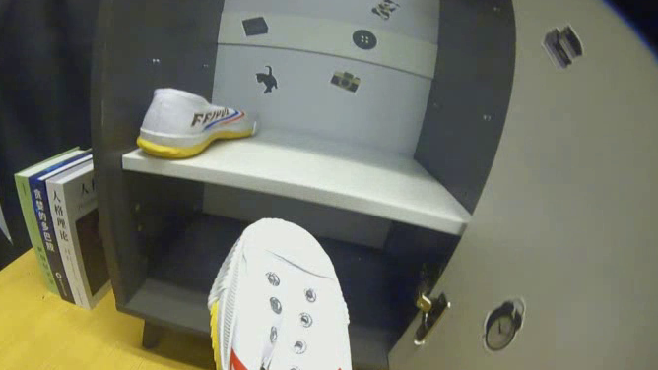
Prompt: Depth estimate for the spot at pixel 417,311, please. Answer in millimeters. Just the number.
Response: 301

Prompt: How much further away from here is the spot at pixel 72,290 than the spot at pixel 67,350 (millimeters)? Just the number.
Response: 79

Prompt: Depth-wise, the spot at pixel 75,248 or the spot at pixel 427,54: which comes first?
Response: spot at pixel 75,248

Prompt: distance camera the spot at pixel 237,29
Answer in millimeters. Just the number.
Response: 457

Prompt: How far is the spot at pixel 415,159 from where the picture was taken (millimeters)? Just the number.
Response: 504

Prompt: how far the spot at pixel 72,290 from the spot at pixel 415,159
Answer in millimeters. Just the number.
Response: 596

